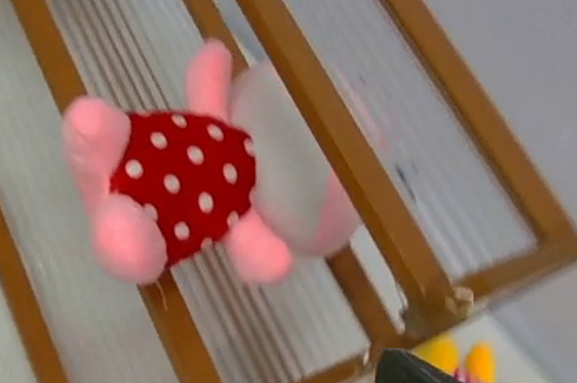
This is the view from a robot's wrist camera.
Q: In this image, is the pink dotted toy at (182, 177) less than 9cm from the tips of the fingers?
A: no
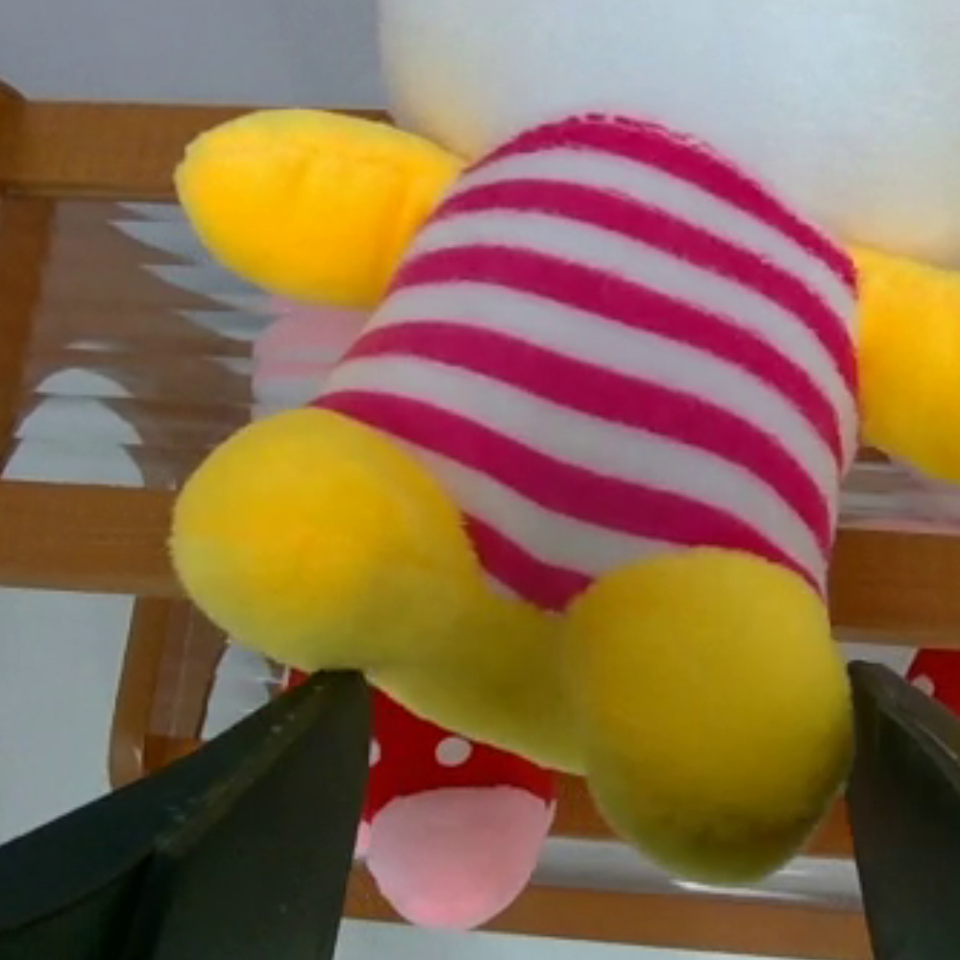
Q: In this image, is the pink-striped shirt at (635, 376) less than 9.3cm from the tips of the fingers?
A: yes
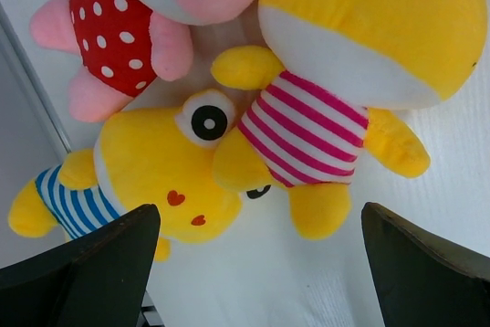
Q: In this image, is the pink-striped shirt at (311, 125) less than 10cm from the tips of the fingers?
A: yes
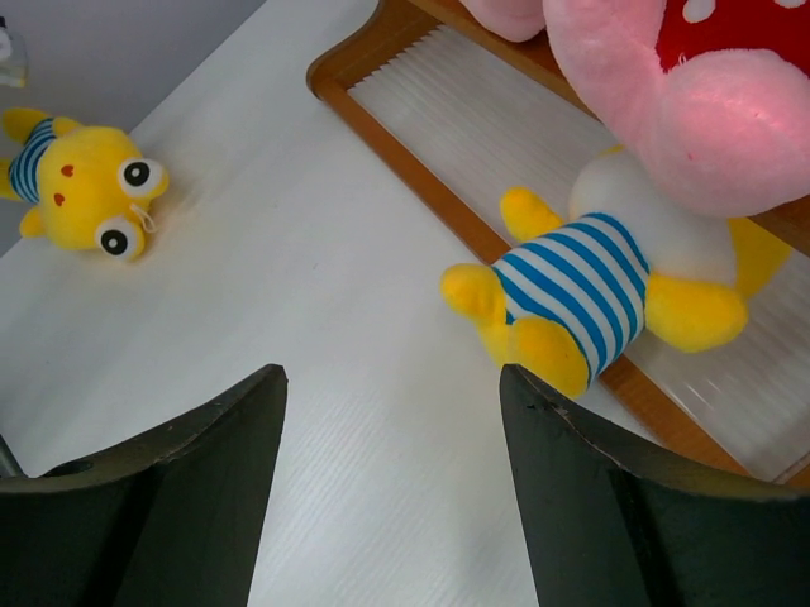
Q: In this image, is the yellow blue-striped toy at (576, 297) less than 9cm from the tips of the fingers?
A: no
